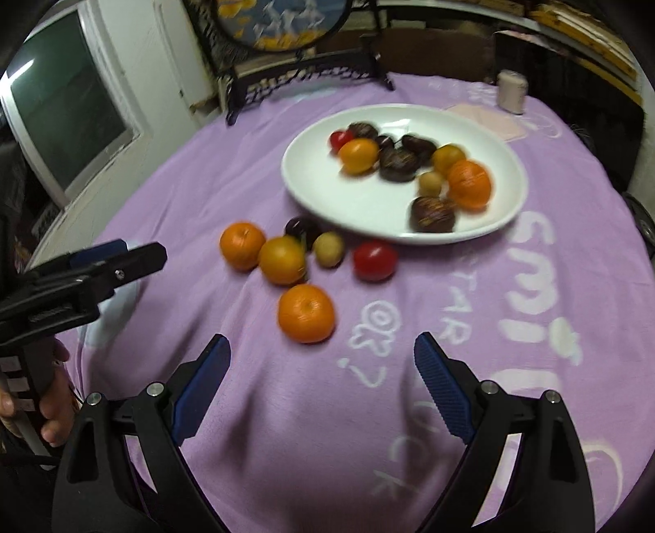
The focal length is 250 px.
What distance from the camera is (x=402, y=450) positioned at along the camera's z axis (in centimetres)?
11.2

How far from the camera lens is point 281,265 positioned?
17.5 cm

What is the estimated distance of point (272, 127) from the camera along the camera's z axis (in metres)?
0.39

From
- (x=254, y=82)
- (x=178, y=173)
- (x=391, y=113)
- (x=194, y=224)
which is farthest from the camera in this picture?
(x=254, y=82)

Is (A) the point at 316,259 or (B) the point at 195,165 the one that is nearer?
(A) the point at 316,259

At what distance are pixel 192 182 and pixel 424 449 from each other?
0.42 m

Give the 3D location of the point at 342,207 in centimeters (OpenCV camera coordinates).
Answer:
(1.6, -5.5, 22.5)

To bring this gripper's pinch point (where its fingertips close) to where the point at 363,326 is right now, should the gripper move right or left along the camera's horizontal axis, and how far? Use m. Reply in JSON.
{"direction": "right", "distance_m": 0.025}

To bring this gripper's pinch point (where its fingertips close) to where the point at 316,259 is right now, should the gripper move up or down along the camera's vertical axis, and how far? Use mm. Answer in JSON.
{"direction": "up", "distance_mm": 43}

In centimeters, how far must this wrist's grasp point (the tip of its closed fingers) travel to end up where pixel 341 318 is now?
4.4

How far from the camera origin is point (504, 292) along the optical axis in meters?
0.15

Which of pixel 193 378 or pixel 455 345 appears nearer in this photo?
pixel 193 378

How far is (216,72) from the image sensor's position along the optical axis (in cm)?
41.7

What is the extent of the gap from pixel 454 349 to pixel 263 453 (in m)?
0.14

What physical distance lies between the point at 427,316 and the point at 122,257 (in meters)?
0.19

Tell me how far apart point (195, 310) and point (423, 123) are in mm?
349

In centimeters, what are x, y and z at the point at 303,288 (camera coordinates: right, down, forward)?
(-1.4, 1.3, 16.2)

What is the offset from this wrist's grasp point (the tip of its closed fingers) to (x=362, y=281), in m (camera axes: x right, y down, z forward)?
(0.027, -0.026, 0.056)

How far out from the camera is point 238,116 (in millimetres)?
511

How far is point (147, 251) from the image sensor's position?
4.89 inches

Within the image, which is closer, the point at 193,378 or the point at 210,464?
the point at 193,378

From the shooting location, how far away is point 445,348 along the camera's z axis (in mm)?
144

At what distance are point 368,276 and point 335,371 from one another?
68mm

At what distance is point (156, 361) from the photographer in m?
0.17

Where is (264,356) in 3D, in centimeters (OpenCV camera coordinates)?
(-4.2, 6.1, 16.4)

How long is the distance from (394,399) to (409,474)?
0.166 feet

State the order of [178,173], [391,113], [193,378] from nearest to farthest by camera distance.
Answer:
1. [193,378]
2. [391,113]
3. [178,173]
